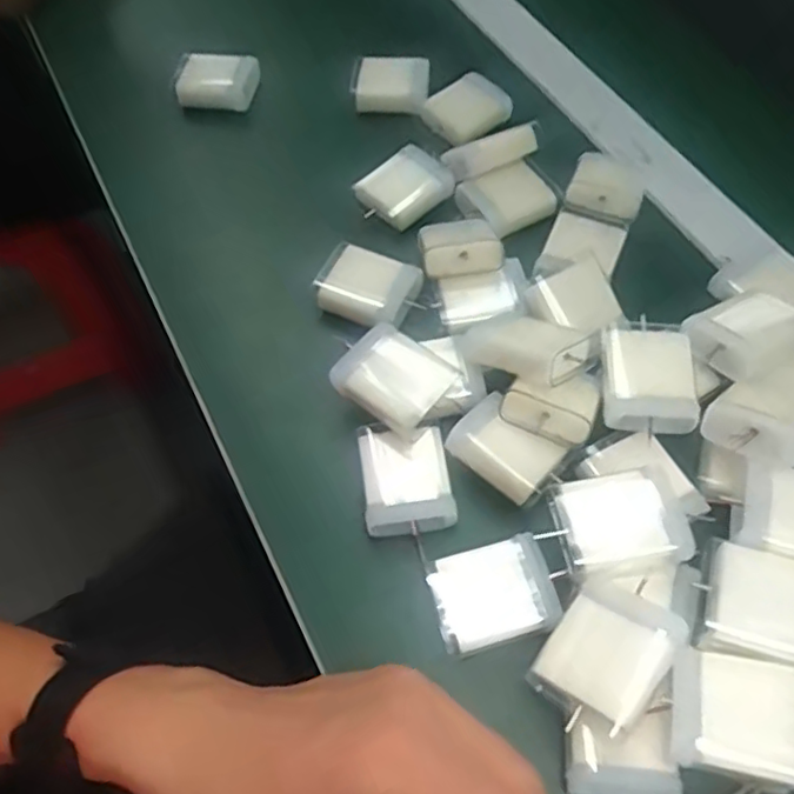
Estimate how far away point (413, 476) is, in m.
0.328
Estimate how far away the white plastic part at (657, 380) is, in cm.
34.2
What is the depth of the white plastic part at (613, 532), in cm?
30.6
